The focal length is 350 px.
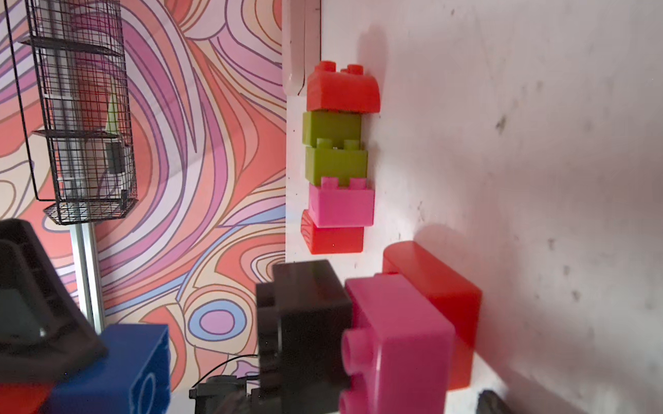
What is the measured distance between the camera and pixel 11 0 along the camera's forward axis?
0.602 metres

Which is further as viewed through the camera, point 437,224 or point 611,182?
point 437,224

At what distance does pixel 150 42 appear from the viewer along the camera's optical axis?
2.191 feet

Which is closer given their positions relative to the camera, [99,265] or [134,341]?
[134,341]

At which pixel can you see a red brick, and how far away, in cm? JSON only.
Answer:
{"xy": [448, 300], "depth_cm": 10.0}

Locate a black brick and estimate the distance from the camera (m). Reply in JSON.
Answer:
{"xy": [310, 327], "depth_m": 0.097}

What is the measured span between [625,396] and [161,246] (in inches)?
31.22

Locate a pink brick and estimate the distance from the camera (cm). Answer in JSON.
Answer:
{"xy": [396, 359], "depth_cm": 8.2}

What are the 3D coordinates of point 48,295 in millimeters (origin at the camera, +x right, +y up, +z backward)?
(-94, -28, -126)

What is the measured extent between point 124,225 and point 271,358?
0.727m

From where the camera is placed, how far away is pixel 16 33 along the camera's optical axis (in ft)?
2.007

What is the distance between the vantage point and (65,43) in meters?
0.592

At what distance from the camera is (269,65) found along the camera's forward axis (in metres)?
0.712

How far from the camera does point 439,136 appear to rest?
123 mm

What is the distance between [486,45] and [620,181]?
0.174 feet

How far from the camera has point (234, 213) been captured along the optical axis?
0.760 m

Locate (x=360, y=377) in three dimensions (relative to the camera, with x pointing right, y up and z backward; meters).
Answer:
(0.008, -0.044, -0.095)

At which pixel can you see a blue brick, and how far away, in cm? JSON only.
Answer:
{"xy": [112, 407], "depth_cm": 10.2}

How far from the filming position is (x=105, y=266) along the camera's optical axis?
28.84 inches

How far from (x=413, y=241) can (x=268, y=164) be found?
2.088 ft
